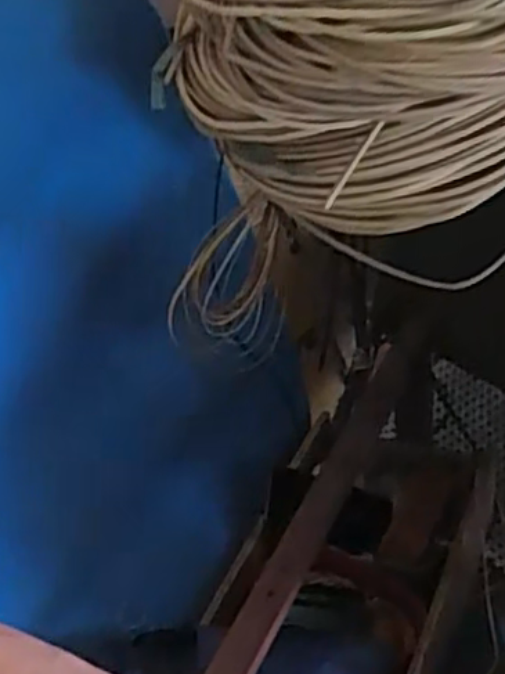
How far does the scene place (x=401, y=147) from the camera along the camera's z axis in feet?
1.78

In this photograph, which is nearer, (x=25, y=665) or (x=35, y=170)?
(x=25, y=665)

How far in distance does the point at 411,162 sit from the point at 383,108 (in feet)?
0.20

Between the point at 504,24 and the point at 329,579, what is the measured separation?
623 mm

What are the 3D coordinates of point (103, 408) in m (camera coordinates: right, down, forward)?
(-0.161, 0.080, 0.913)

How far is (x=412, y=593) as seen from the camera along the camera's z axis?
0.90 metres

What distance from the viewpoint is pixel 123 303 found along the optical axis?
0.88m

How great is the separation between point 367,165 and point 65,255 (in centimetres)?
39.4

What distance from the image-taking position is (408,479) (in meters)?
0.99

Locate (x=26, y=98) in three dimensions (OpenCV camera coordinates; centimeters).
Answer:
(-19.9, -20.7, 78.5)

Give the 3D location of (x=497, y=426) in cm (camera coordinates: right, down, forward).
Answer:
(28.9, 10.8, 98.5)

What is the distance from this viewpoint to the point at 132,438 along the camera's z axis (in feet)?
3.08

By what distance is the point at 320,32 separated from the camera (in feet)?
1.53

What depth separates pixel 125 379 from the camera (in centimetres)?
91.6

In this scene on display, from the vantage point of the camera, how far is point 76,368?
0.89 meters

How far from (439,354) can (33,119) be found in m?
0.49

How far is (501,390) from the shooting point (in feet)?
3.17

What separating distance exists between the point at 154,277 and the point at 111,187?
96 millimetres

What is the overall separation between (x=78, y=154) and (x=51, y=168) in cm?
2.8
